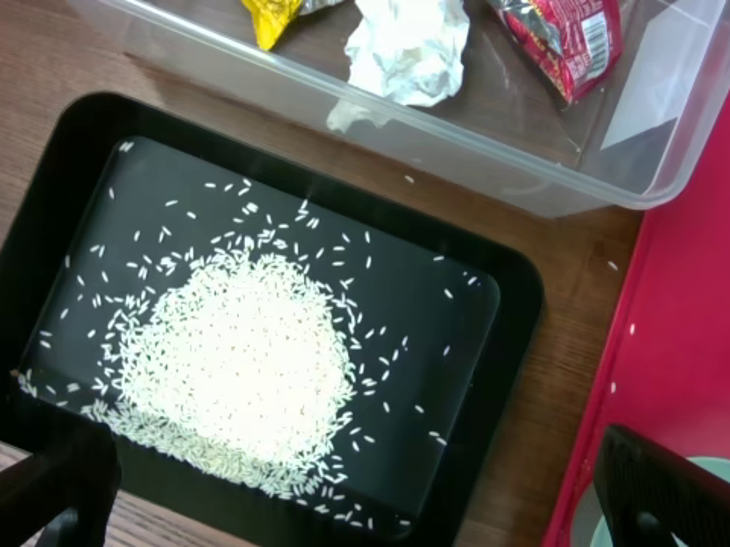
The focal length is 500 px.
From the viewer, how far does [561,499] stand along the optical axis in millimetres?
285

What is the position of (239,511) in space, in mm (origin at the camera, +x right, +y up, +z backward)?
(-71, -135, -277)

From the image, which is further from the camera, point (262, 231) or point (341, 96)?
point (262, 231)

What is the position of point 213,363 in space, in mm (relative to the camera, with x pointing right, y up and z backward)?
(-87, -52, -281)

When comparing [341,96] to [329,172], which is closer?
[341,96]

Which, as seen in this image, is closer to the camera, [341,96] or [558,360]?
[341,96]

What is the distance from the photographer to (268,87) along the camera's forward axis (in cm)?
24.3

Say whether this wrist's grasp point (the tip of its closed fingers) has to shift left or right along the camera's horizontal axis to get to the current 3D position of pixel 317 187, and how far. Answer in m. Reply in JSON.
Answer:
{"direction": "left", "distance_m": 0.025}

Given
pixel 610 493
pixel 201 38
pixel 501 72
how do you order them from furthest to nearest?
pixel 501 72, pixel 201 38, pixel 610 493

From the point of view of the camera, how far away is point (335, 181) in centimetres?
26.9

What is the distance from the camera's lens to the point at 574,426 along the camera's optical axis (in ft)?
0.956

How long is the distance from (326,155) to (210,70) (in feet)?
0.255

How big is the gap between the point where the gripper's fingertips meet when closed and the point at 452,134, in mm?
143

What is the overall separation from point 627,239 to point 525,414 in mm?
122

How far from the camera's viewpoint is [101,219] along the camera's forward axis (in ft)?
0.931

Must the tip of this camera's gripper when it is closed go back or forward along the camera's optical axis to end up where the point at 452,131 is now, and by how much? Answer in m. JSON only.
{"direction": "forward", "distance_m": 0.105}

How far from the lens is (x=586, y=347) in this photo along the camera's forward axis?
0.966 feet

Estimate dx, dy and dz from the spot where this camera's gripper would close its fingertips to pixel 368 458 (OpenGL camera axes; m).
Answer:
(0.004, -0.072, -0.188)

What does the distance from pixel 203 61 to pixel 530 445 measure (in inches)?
10.88

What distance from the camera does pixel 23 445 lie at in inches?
9.82

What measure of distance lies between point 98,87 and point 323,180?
0.495ft

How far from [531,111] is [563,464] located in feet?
0.694

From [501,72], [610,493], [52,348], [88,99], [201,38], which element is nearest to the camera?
[610,493]

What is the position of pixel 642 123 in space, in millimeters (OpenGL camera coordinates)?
(134, 72, -238)

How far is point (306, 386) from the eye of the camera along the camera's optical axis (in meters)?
0.283

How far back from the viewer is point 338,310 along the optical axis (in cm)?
28.6

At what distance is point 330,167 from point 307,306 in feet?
0.272
